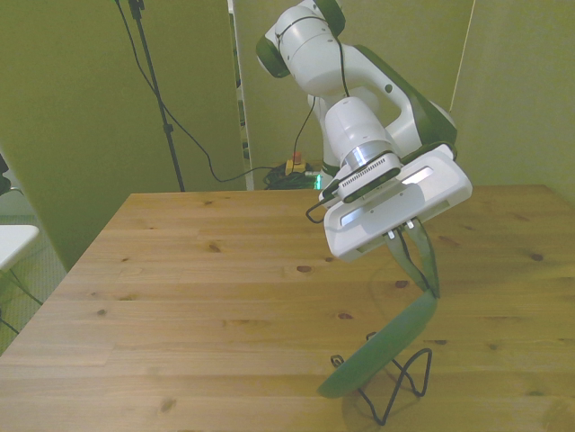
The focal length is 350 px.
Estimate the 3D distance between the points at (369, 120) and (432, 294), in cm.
27.4
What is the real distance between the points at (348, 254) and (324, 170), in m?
0.149
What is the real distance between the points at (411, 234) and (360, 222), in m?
0.072
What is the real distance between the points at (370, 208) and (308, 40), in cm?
35.1
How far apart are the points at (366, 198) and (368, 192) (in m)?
0.012
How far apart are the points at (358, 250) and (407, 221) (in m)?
0.082
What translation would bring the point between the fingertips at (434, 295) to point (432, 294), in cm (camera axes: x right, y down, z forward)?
-0.1, -0.1, 0.2
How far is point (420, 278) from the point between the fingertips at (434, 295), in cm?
2.4
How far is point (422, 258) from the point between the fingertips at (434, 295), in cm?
4.5
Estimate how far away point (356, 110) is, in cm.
54.6
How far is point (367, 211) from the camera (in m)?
0.486
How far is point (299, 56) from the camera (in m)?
0.648
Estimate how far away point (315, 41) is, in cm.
62.4
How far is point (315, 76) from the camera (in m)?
0.631
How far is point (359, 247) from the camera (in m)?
0.474
